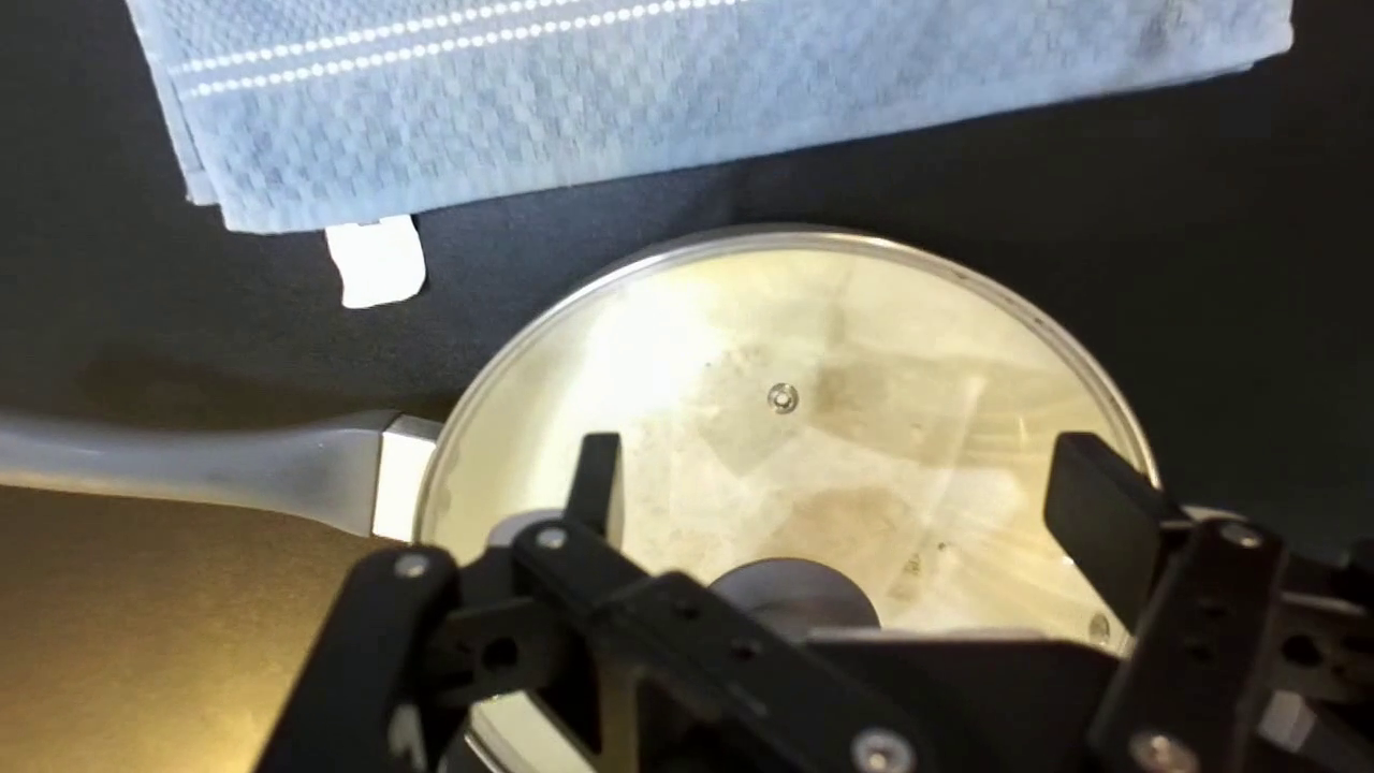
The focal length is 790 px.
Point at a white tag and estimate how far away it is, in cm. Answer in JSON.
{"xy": [379, 260], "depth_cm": 32.1}
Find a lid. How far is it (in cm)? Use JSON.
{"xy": [794, 323], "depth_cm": 32.6}
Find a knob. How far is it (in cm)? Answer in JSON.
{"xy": [797, 588], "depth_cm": 24.9}
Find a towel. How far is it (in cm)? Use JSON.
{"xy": [698, 108], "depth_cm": 29.8}
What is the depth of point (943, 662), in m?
0.09
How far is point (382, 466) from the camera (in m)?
0.29
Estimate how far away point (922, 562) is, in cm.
36.4
